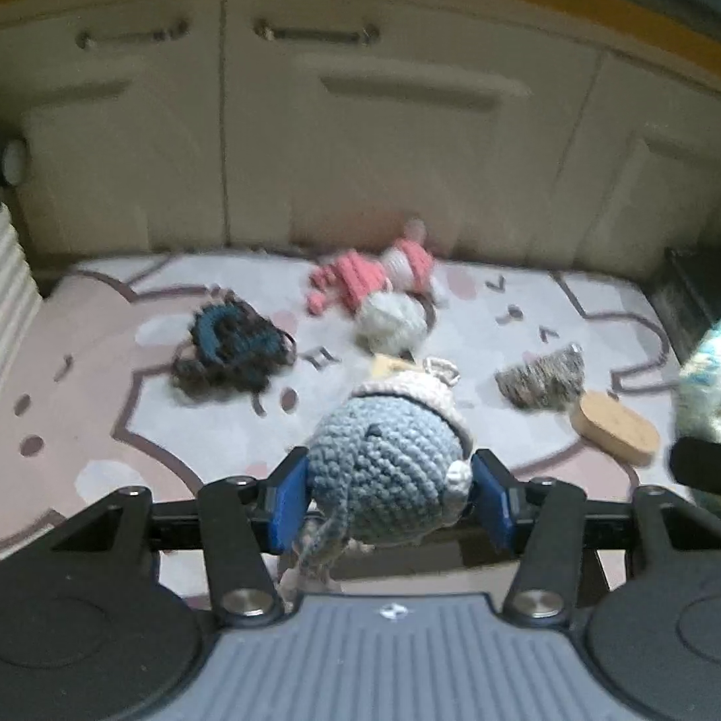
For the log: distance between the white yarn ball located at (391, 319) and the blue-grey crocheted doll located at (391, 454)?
12.2 in
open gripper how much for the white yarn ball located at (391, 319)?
2.5 in
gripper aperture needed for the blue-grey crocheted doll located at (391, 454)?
1.9 in
